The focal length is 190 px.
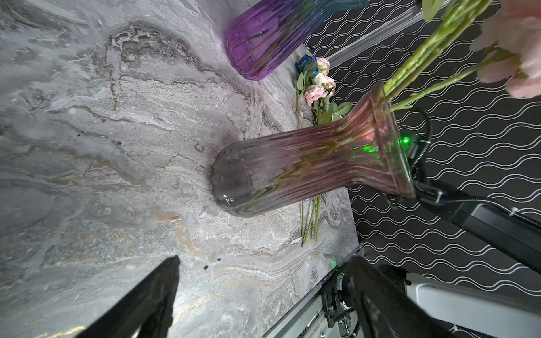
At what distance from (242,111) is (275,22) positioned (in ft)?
0.468

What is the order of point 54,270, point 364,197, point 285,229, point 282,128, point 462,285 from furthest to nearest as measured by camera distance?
point 364,197, point 462,285, point 282,128, point 285,229, point 54,270

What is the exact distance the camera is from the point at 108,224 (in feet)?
0.542

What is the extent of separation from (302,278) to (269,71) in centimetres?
38.2

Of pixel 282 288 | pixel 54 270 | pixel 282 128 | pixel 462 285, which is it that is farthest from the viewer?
pixel 462 285

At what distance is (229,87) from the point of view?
32.5 centimetres

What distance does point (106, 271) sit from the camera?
0.522ft

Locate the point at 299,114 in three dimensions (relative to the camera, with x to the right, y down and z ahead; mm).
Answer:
(83, -147, 535)

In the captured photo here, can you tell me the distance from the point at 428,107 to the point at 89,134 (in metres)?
0.851

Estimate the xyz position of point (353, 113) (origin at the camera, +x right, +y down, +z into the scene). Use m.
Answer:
(0.070, -0.044, 0.159)

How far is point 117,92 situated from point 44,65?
0.050m

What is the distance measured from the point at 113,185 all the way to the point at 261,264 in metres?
0.219

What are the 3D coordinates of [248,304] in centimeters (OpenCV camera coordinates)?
(-3.0, 17.2, 26.6)

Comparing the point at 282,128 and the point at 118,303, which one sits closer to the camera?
the point at 118,303

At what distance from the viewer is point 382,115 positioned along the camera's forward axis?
13.6cm

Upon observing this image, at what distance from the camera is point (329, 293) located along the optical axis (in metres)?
0.424

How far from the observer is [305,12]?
0.275 meters

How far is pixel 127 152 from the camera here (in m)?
0.186

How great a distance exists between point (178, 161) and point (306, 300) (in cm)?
33.2

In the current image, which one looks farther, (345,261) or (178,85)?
(345,261)

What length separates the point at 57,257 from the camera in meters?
0.140

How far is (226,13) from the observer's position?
14.26 inches

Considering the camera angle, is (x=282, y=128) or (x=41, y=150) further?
(x=282, y=128)
